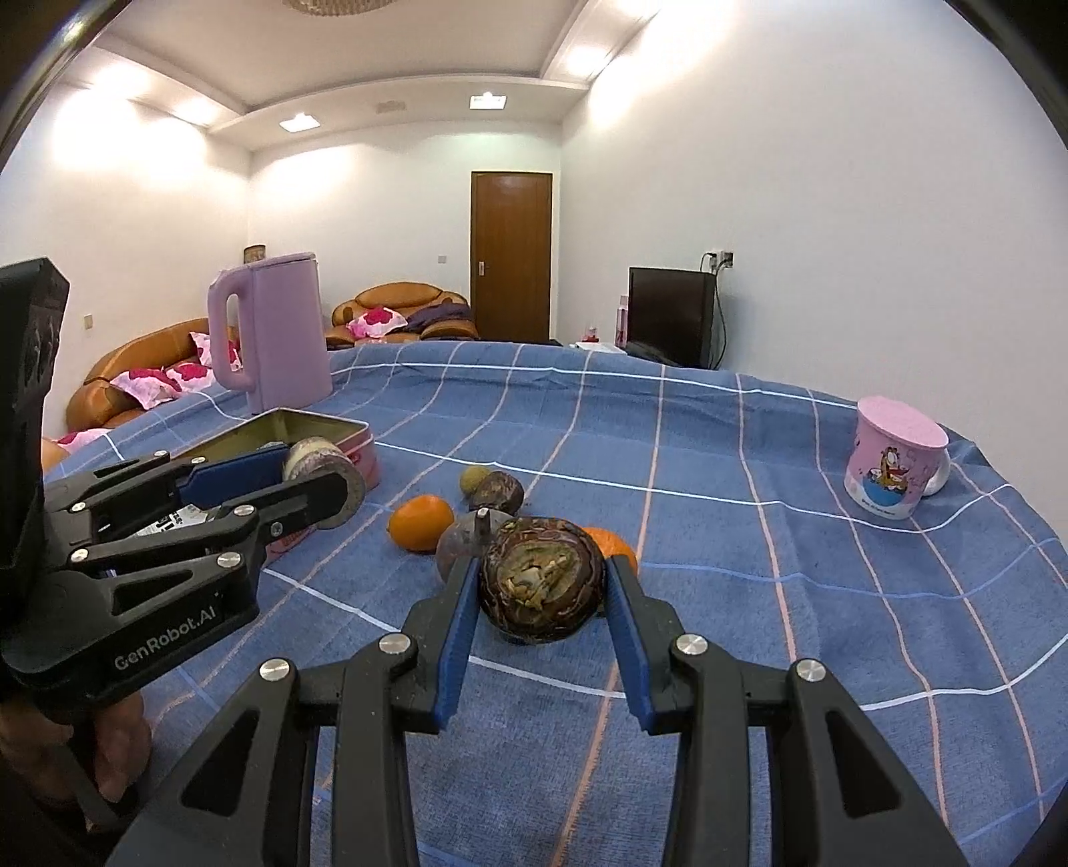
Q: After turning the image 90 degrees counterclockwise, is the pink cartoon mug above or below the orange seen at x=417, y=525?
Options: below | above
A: above
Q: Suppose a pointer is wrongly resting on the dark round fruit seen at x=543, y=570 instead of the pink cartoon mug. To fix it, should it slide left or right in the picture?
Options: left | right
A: right
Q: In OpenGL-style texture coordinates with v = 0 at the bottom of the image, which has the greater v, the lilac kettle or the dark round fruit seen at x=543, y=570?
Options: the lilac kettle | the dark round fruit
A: the lilac kettle
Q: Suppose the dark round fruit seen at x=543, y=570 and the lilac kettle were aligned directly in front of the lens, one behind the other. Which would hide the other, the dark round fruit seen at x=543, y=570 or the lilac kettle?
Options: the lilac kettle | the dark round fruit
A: the dark round fruit
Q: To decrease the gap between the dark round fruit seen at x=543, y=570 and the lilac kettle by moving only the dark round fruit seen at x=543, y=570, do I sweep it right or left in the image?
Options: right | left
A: left
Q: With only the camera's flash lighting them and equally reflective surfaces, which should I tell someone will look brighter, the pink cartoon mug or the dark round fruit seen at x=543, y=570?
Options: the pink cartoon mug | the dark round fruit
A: the dark round fruit
